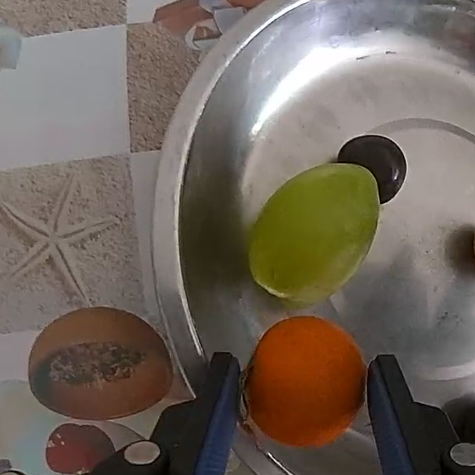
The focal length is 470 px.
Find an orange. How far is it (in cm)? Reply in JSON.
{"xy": [305, 380], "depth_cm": 11.3}
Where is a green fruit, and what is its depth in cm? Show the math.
Pixel: (313, 231)
Endpoints: (281, 297), (347, 165)
Size in pixels = √((347 - 281)² + (297 - 165)²) = 148 px
True size ≈ 4.9 cm
Distance = focal length × true size / size in pixels = 470 × 4.9 / 148 = 15.6 cm
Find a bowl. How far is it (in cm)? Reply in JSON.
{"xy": [410, 57], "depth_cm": 20.1}
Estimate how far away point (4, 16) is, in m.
0.159
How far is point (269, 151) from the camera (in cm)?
17.6
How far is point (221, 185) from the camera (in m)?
0.158
